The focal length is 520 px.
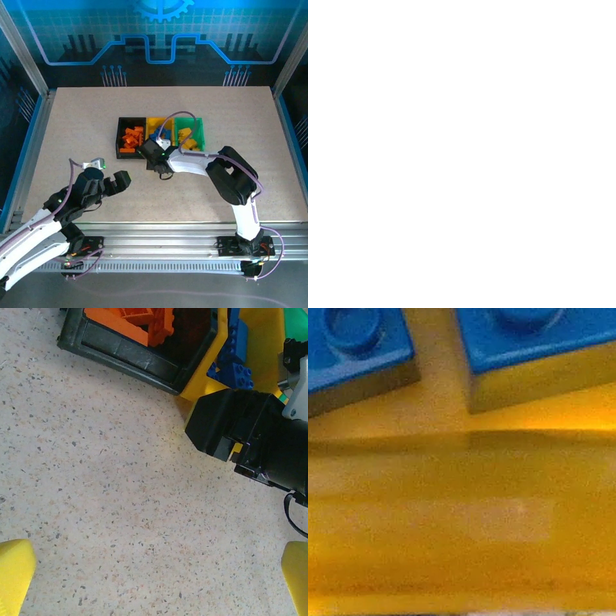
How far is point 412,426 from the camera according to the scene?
0.096 metres

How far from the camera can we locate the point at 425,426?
3.79 inches

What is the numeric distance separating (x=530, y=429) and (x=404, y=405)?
24 mm

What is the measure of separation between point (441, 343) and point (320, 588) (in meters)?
0.052

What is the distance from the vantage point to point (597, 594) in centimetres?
6.4

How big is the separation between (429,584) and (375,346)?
0.037m

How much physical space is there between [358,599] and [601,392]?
58 mm

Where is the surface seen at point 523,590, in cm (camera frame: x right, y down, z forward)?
(0.7, 1.6, 6.4)

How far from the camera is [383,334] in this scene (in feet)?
0.255

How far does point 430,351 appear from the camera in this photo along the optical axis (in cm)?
9.7

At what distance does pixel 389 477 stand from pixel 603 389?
5.5 cm

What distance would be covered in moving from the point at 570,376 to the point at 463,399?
0.083 feet

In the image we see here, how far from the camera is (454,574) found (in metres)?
0.063

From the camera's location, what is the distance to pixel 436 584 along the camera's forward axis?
6.4 centimetres

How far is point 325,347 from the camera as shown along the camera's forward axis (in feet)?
0.253

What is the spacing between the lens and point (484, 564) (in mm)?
62

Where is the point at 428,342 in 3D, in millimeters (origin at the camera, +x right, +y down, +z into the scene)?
(-7, -23, 97)

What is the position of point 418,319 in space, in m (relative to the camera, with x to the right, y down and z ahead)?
(-0.008, -0.027, 0.097)
